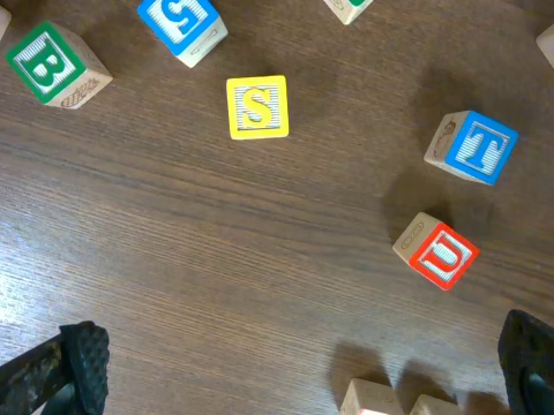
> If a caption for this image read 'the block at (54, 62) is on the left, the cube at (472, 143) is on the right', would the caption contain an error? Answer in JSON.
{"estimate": "no"}
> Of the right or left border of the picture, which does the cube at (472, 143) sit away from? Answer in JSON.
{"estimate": "left"}
